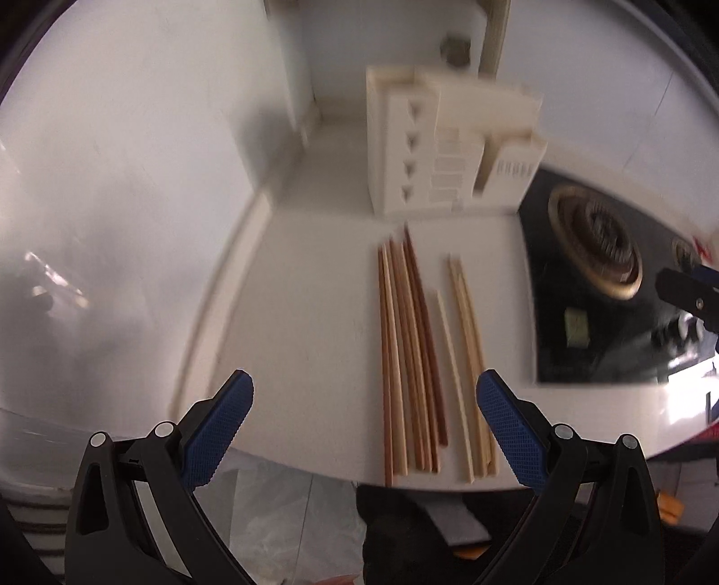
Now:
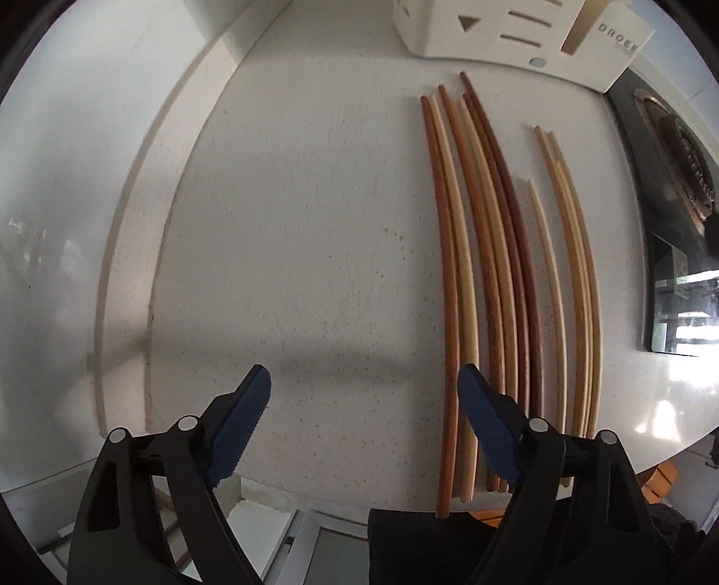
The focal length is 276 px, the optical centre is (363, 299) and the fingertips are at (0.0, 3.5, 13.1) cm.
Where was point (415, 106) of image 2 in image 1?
[374, 249]
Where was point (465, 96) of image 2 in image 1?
[404, 243]
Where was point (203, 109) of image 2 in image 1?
[254, 238]
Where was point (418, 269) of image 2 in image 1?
[370, 345]
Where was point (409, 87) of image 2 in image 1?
[372, 237]
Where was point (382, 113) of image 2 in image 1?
[356, 256]
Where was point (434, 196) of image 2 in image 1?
[379, 306]
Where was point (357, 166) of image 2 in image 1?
[341, 288]
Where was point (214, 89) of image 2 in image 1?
[261, 226]
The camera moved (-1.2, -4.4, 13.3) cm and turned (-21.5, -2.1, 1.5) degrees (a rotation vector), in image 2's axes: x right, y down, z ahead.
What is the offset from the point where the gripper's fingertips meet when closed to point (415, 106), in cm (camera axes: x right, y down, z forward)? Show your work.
Match in image 1: (374, 249)
Lens distortion: too large to triangulate
Estimated depth ≈ 14.4 cm
Right of the camera ≈ 3.4 cm
Down from the camera ≈ -12.5 cm
From the fingertips = (right, down, depth) - fingertips = (3.4, -12.5, 14.4) - (0.0, 3.5, 13.1) = (3.4, -16.0, 1.3) cm
Would closing now pinch that exact spot? no
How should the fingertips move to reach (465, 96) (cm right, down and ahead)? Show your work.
Match in image 1: (404, 243)
Lens distortion: too large to triangulate
Estimated depth ≈ 14.1 cm
Right of the camera ≈ 7.0 cm
Down from the camera ≈ -13.9 cm
From the fingertips = (right, down, depth) - fingertips = (7.0, -13.9, 14.1) - (0.0, 3.5, 13.1) = (7.0, -17.4, 1.0) cm
Would closing now pinch that exact spot? no
